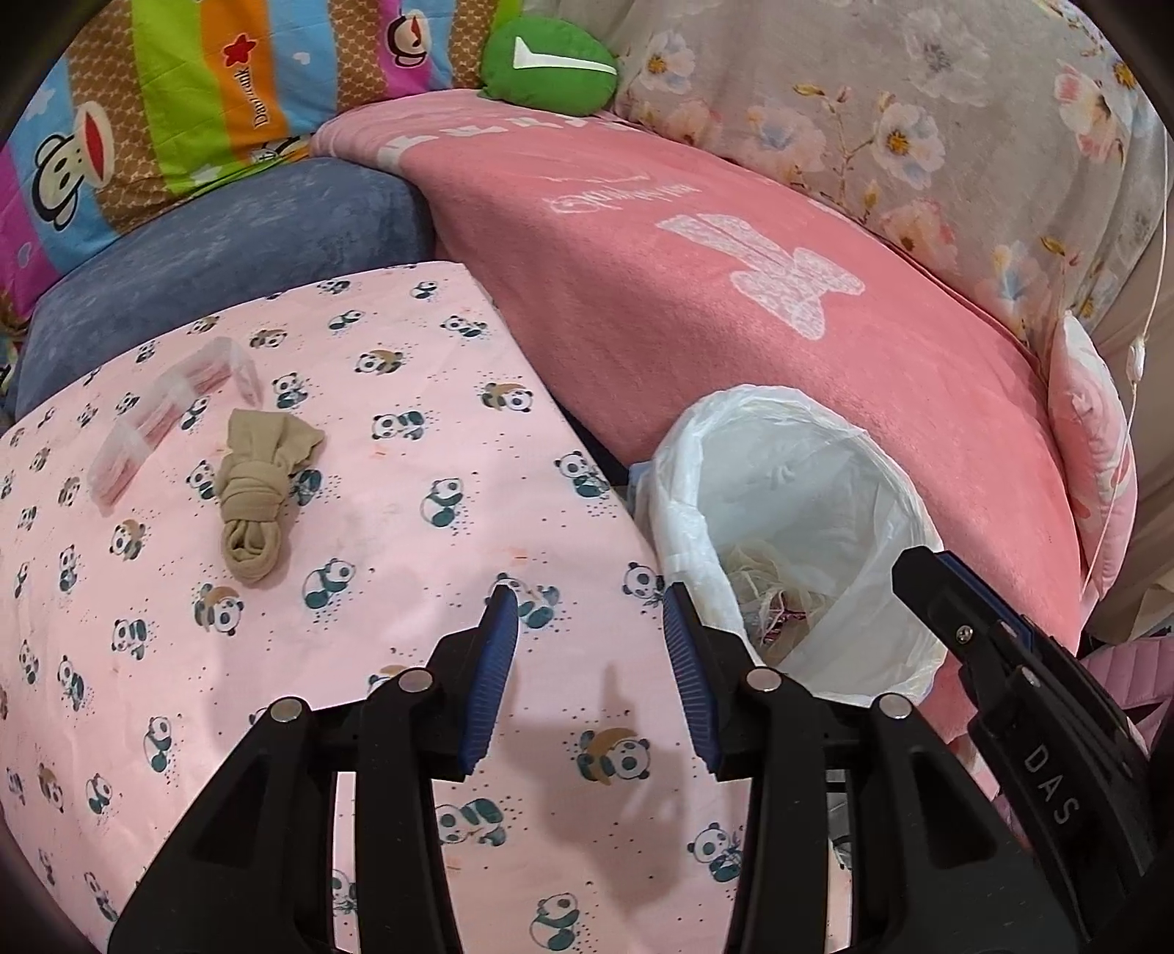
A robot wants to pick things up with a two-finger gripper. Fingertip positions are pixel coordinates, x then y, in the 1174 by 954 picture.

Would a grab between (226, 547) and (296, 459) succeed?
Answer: No

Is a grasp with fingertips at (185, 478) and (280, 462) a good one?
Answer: No

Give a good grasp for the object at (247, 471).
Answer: [[215, 503], [312, 498]]

